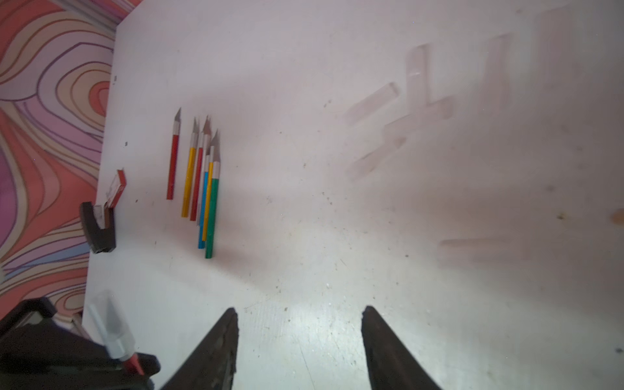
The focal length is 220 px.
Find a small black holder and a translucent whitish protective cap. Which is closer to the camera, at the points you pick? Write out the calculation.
Small black holder: pixel (100, 237), depth: about 42.8 cm
Translucent whitish protective cap: pixel (109, 318), depth: about 12.5 cm
Compare the depths: 12.5 < 42.8
Answer: translucent whitish protective cap
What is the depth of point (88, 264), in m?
0.57
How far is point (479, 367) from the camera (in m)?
0.13
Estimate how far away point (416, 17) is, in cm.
16.9
